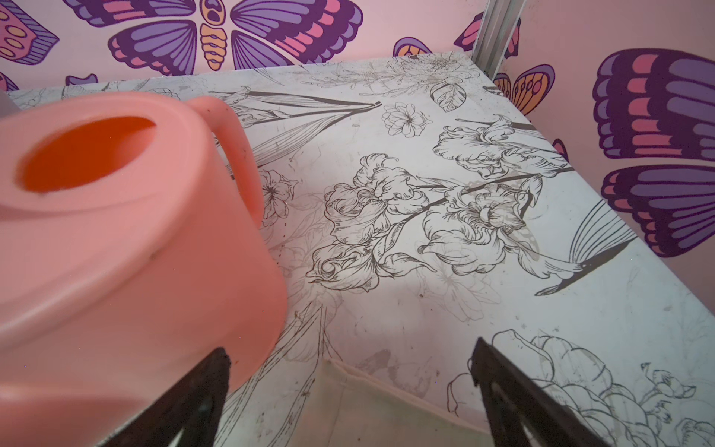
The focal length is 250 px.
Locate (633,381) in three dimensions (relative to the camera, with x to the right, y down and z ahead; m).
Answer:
(0.160, 0.087, 0.143)

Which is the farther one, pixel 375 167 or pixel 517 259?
pixel 375 167

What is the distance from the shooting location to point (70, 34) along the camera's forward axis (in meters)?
0.323

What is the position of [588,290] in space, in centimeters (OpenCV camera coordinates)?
(16.4, 4.7, 17.3)

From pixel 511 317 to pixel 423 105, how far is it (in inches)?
9.46

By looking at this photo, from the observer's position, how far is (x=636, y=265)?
0.602ft

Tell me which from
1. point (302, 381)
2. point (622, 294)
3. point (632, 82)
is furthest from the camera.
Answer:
point (632, 82)

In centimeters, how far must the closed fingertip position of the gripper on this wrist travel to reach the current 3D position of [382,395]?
6.1

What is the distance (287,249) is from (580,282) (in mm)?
213

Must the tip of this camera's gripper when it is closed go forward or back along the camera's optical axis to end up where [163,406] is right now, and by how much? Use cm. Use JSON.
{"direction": "back", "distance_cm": 2.8}

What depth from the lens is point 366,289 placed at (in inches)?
6.94

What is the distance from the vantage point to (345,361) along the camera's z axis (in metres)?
0.150

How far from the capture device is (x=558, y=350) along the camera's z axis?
0.152 meters

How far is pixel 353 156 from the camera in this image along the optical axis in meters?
0.257

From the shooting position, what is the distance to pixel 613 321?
0.528ft

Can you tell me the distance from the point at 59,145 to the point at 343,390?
0.518 ft

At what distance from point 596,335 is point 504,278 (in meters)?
0.057

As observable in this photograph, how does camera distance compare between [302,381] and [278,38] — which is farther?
[278,38]

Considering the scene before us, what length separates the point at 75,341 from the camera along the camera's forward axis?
0.061 metres

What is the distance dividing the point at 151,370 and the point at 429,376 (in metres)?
0.133

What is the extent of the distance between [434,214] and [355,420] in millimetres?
147

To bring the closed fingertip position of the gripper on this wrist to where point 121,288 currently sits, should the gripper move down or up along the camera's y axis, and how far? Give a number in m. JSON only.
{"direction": "up", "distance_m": 0.034}

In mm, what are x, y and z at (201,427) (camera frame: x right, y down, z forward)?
(-48, 63, 80)

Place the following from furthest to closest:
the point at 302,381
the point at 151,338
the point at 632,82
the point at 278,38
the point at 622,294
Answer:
the point at 278,38
the point at 632,82
the point at 622,294
the point at 302,381
the point at 151,338

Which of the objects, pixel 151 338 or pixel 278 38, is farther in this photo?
pixel 278 38

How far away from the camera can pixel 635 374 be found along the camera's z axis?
14.4 cm

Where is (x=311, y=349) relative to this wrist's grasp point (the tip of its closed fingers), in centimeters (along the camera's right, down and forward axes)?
(-2.3, 2.5, 6.1)
